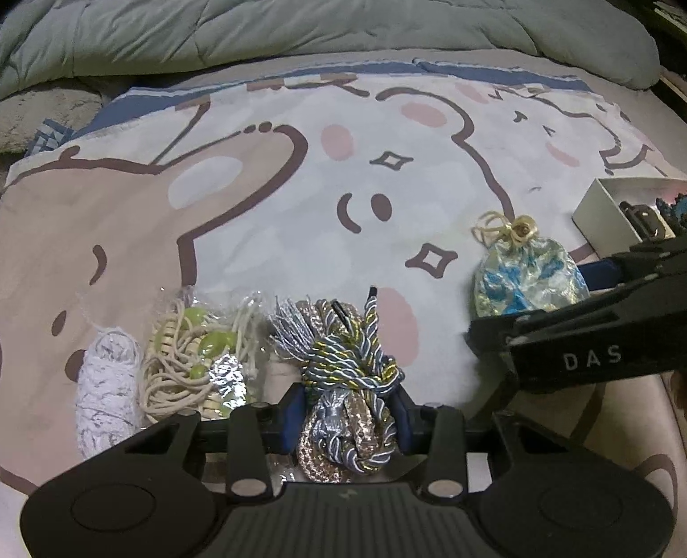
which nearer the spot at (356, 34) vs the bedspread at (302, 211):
The bedspread at (302, 211)
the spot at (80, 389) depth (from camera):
13.2 cm
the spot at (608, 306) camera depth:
8.7 cm
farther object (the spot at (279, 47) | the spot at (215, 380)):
The spot at (279, 47)
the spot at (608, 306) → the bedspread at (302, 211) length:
19.7 cm
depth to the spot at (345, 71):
36.3 cm
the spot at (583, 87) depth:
46.5 cm
